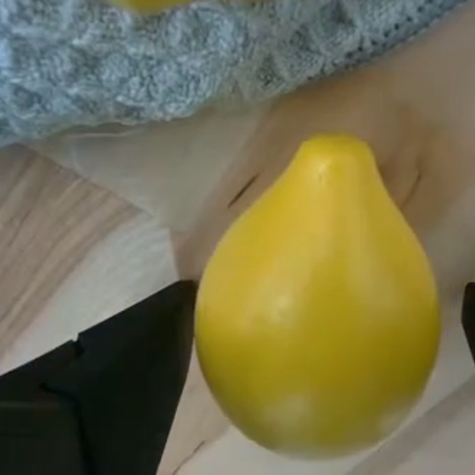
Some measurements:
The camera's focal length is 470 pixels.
What is the lateral distance, with direction, from the gripper tips to the yellow lemon @ (318, 302)?
Answer: 0.2 inches left.
Tell me the distance from the viewpoint to the yellow lemon @ (318, 302).
A: 2.1 inches
B: 1.3 inches
C: 3.2 inches
Answer: C: 3.2 inches
